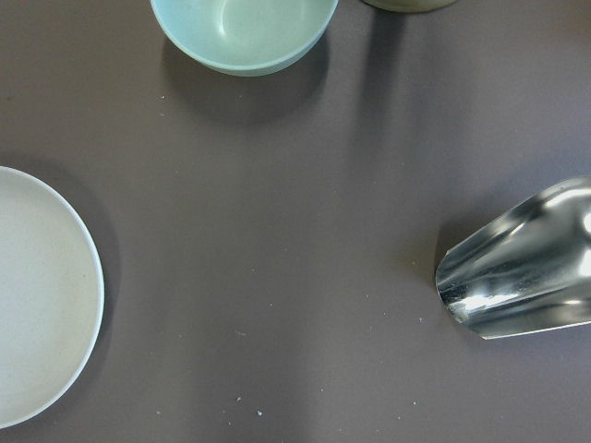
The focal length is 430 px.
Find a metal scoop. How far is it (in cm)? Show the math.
Location: (515, 279)
Endpoints: (509, 209), (530, 332)
Apparent size = sqrt((530 - 509)**2 + (332 - 209)**2) = 125 px
Actual size ~ 9.0 cm
Distance = focal length * actual size / apparent size = 430 * 9.0 / 125 = 31.0 cm
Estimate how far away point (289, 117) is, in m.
0.343
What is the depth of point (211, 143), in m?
0.345
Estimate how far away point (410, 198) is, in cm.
33.3
